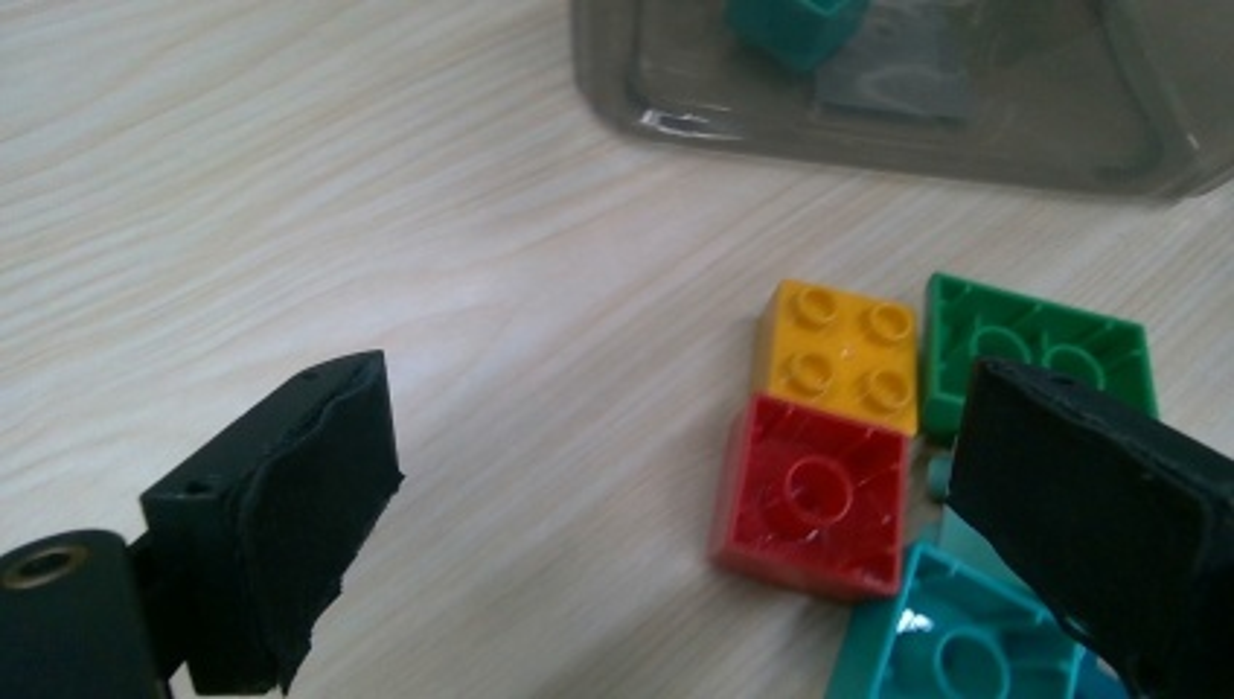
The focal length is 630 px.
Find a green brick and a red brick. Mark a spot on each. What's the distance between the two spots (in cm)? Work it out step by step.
Green brick: pixel (1020, 342), depth ~ 13.8 cm
Red brick: pixel (807, 493), depth ~ 12.5 cm
Gap across the image ~ 5.9 cm
Depth gap = 13.8 - 12.5 = 1.3 cm
Straight-line distance = sqrt(gap across the image**2 + depth gap**2) = sqrt(5.9**2 + 1.3**2) = 6.0 cm
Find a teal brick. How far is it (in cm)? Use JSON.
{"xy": [944, 648], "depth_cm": 11.2}
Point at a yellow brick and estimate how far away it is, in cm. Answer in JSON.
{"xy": [845, 356], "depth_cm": 13.6}
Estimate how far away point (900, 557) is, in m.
0.114
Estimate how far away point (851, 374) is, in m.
0.135
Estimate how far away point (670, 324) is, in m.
0.159
